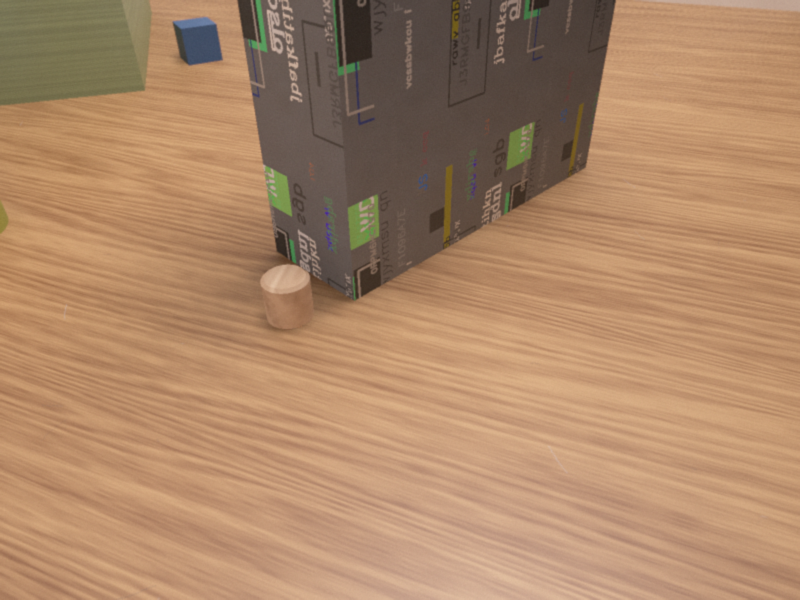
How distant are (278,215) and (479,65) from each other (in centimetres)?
11.6

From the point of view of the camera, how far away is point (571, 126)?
0.357m

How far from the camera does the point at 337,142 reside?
24.0 cm

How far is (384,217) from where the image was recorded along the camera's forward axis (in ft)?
0.898

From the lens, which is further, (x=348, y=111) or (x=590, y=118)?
(x=590, y=118)

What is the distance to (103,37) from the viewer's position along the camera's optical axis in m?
0.491

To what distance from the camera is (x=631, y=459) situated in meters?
0.212

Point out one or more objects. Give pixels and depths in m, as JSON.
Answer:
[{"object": "cylinder", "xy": [287, 296], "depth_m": 0.257}]

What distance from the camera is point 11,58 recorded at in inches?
18.97

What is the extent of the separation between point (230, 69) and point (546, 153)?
34.6 cm

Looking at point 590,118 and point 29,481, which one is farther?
point 590,118

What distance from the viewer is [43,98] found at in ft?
1.654

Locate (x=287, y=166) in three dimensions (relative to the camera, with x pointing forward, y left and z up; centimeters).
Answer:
(27.5, 5.0, 5.9)

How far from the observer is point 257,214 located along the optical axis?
1.152 ft

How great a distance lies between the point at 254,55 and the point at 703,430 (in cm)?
22.6

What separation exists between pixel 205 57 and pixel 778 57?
53.3 centimetres

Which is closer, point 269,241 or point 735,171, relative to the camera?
point 269,241

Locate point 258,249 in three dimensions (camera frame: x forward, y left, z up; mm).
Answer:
(322, 73, 26)
